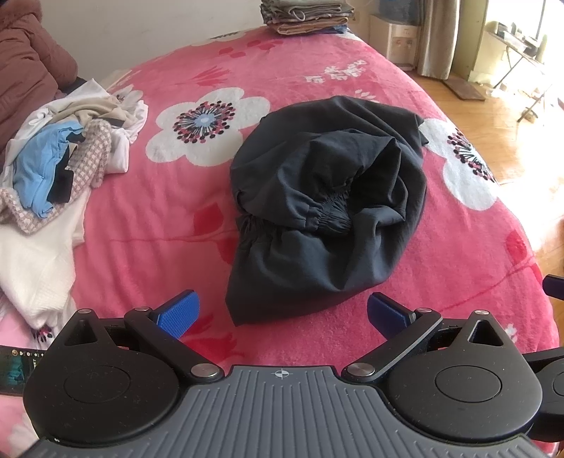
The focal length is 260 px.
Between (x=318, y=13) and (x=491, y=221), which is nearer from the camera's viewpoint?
(x=491, y=221)

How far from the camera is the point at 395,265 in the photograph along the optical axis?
26.8 cm

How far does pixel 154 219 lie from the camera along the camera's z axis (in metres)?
0.34

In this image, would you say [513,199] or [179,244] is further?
[513,199]

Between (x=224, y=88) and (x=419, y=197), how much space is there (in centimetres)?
45.7

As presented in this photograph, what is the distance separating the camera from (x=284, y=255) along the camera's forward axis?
26.6 centimetres

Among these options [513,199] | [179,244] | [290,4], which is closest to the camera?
[179,244]

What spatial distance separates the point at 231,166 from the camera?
1.178 ft

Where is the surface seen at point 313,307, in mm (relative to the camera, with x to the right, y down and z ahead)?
(26, 80, 262)

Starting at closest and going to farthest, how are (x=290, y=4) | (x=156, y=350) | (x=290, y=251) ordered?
(x=156, y=350)
(x=290, y=251)
(x=290, y=4)

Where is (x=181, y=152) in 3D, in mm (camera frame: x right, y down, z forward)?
(-182, -131, 406)

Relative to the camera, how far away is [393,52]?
1.35 meters

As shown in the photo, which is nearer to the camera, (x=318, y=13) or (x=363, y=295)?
(x=363, y=295)

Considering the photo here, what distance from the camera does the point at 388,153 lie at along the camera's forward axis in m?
0.30

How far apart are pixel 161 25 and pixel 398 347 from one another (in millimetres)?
1739

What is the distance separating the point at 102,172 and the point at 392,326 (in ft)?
1.56

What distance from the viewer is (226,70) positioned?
1.831ft

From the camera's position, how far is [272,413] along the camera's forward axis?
46 mm

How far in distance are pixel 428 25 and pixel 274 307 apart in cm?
178.8

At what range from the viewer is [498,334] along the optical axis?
6.6 centimetres

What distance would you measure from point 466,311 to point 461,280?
0.04m

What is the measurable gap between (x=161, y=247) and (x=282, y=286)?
0.578 ft

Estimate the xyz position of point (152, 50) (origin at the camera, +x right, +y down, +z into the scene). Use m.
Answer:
(-0.823, -1.086, 1.155)
